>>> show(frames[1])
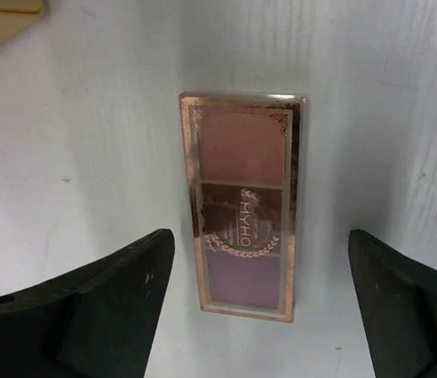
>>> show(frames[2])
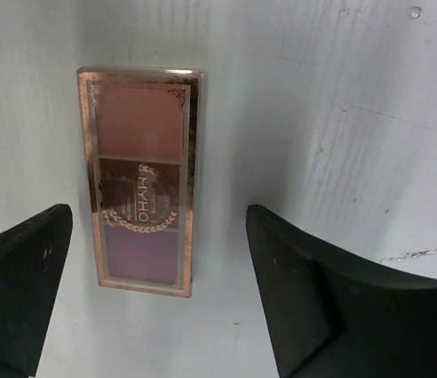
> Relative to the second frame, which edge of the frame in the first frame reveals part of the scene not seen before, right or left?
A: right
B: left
B: left
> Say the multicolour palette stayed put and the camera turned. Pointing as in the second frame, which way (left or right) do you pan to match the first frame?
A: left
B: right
A: left
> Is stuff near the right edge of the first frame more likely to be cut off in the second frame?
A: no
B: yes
A: no
